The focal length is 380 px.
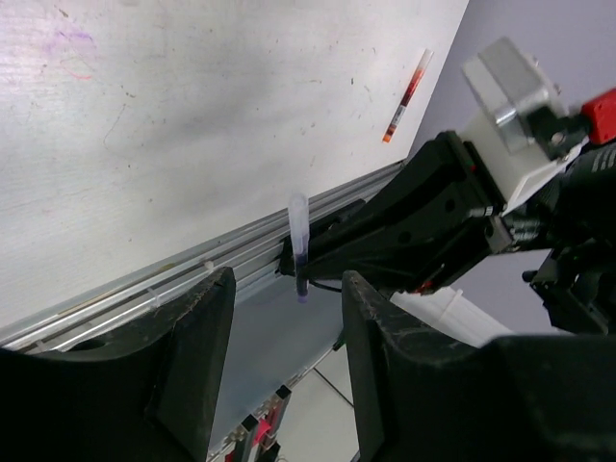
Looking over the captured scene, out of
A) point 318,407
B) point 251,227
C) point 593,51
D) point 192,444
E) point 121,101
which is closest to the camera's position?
point 192,444

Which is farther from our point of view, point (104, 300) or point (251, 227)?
point (251, 227)

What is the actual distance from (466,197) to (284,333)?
566 mm

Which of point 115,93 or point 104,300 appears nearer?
point 115,93

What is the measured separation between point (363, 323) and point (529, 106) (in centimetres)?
13.0

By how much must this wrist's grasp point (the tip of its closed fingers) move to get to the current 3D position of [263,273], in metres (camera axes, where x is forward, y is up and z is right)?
(0.374, -0.037, -0.046)

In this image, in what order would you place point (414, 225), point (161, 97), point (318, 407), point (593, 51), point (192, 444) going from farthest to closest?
point (318, 407)
point (593, 51)
point (161, 97)
point (414, 225)
point (192, 444)

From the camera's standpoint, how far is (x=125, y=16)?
0.22m

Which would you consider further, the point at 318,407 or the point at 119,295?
the point at 318,407

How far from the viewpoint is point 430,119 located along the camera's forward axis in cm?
70.8

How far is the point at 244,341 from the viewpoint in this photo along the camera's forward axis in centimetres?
59.2

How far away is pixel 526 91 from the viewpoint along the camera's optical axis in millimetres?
160

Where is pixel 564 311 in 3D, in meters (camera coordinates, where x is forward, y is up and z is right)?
(0.266, -0.055, 0.188)

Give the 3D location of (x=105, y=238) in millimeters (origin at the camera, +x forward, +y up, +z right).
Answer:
(290, -3, -151)

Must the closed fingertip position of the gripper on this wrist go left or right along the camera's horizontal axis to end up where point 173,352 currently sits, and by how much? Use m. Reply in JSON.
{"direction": "left", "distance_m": 0.022}

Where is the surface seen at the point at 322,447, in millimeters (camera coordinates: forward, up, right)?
(2286, -1294, 135)

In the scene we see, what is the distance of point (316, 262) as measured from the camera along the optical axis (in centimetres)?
25.0

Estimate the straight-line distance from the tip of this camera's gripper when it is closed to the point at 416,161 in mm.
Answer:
123

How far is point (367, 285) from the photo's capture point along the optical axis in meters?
0.12

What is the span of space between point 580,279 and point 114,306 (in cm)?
37.5

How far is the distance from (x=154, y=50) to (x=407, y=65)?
1.277ft

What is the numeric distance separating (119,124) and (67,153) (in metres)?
0.04

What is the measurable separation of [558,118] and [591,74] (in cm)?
53.3

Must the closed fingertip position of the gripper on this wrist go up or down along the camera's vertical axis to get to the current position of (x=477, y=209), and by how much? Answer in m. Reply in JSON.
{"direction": "up", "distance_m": 0.030}

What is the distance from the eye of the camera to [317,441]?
2.31 metres

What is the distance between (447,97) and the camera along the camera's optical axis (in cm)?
67.5

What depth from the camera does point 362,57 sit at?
0.43m
